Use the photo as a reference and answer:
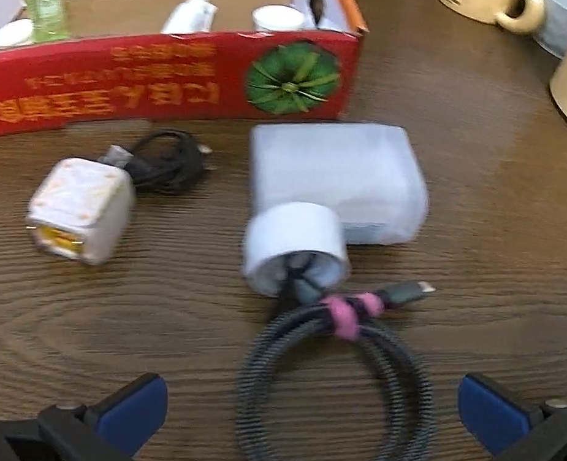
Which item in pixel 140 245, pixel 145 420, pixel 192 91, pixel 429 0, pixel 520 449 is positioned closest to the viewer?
pixel 520 449

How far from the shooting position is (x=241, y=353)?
20.5 centimetres

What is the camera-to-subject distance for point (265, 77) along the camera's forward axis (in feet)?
0.892

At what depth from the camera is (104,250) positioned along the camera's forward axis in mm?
220

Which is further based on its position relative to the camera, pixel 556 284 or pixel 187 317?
pixel 556 284

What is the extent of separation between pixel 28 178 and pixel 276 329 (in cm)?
18.9

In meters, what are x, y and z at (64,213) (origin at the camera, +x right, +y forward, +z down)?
(-0.106, 0.203, -0.010)

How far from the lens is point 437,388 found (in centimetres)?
20.1

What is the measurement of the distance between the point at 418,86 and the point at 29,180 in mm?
298

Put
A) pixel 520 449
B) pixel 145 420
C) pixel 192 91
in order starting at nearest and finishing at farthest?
pixel 520 449, pixel 145 420, pixel 192 91

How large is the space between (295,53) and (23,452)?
24.3 centimetres

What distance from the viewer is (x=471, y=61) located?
39.3 centimetres

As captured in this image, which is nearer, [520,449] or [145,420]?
[520,449]

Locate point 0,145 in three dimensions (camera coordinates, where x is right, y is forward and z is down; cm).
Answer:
(-20.0, 27.5, -6.3)

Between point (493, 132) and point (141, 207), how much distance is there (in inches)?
10.32

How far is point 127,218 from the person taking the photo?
242 millimetres

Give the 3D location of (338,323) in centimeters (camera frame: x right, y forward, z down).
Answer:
(2.4, 19.7, 4.1)

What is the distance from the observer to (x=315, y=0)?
34.5cm

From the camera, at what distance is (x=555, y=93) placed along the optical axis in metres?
0.368

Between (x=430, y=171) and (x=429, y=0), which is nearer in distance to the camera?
(x=430, y=171)

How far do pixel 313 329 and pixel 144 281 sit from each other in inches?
3.54

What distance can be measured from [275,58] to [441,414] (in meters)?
0.215

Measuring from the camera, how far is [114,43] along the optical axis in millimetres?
237
